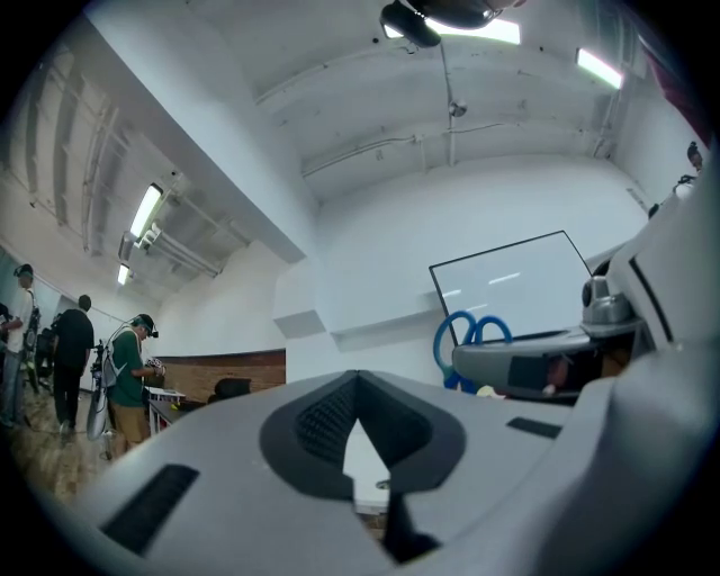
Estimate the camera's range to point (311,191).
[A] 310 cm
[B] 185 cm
B
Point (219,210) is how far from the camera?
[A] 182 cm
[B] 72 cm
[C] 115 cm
A
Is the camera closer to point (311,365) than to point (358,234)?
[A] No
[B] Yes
B
